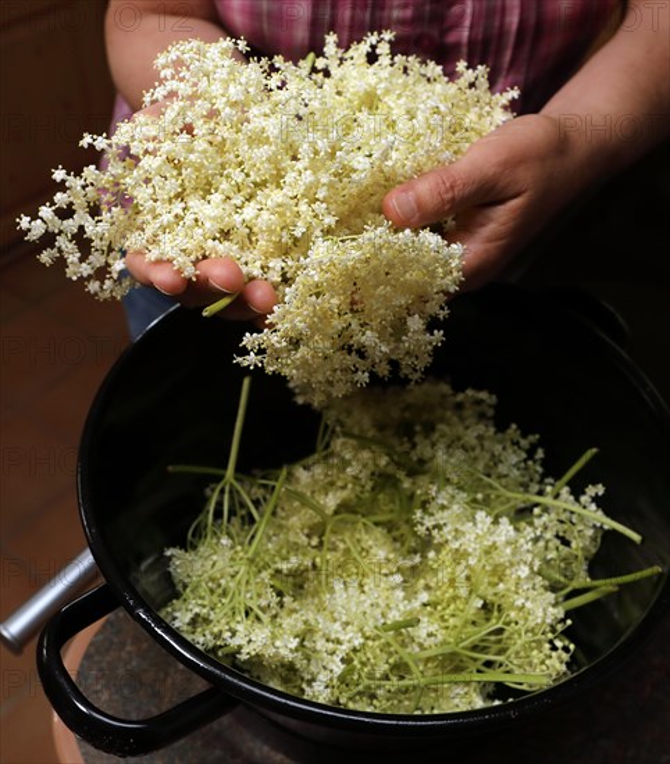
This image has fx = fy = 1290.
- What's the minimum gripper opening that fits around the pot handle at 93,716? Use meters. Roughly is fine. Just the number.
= 0.09
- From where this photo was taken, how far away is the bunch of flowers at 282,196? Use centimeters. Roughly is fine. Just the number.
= 69
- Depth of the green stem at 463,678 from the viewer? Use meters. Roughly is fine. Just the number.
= 0.76
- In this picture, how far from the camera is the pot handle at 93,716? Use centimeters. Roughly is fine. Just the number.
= 67
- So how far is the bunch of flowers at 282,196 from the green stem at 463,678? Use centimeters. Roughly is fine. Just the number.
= 30
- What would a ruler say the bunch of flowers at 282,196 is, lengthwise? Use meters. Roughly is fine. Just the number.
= 0.27
